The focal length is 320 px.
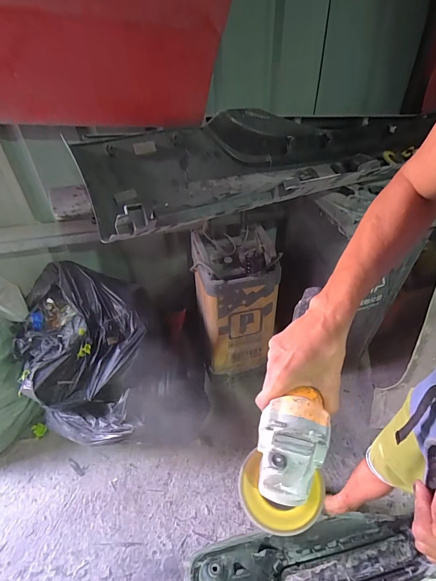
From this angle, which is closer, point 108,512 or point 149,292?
point 108,512

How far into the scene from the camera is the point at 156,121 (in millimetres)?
1357

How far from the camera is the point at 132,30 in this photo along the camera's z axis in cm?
91.2

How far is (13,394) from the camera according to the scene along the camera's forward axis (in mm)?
1184

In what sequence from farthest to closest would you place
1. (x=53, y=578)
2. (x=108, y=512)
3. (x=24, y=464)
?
(x=24, y=464) > (x=108, y=512) > (x=53, y=578)

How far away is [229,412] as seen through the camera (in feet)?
4.640

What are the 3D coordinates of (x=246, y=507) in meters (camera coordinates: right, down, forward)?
(0.032, 0.241, 0.336)

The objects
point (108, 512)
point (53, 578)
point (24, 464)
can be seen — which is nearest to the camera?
point (53, 578)

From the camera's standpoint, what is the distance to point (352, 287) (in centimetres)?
35.0

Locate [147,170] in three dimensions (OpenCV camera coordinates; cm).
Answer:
(-17.3, -29.7, 85.4)

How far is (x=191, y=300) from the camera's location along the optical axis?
1.545 metres

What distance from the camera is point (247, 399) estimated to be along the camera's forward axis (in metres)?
1.475

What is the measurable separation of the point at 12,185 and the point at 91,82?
0.438 m

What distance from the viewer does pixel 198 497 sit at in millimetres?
1136

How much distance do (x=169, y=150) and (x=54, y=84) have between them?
1.940ft

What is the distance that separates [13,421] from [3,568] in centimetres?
46.4

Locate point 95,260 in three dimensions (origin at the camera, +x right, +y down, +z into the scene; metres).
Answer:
(-0.517, -0.120, 1.442)

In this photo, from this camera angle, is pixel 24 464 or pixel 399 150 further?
pixel 24 464

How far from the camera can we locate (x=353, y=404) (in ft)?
4.649

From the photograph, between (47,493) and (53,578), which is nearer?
(53,578)

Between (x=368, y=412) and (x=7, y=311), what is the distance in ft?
5.047

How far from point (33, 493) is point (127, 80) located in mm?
1486

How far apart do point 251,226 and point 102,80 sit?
700mm
